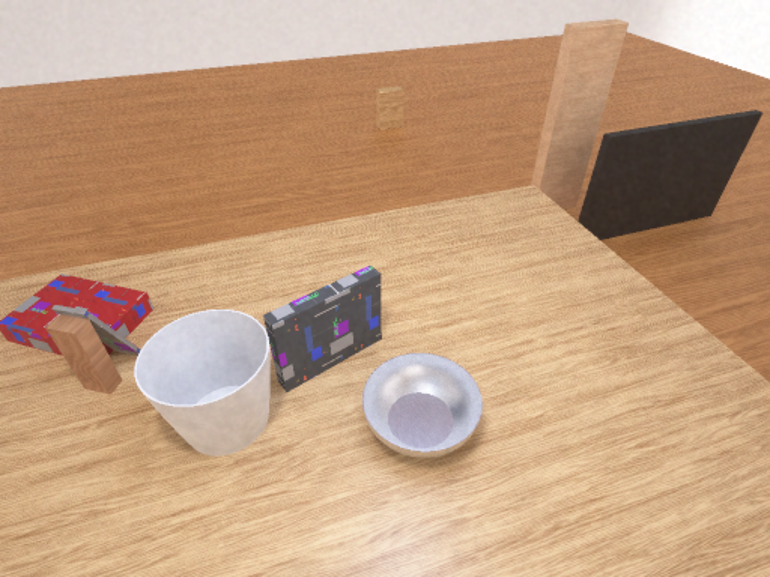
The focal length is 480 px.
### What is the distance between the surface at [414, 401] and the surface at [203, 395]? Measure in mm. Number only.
337

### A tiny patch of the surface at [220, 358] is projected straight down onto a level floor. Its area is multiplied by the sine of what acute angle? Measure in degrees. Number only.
10

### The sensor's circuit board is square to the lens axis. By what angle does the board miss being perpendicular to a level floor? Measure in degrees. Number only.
40

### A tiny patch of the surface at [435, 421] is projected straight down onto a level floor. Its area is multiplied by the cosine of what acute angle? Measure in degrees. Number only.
0

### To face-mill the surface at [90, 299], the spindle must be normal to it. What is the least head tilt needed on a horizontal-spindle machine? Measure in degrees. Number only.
90

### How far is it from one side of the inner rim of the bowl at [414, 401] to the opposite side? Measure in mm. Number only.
171

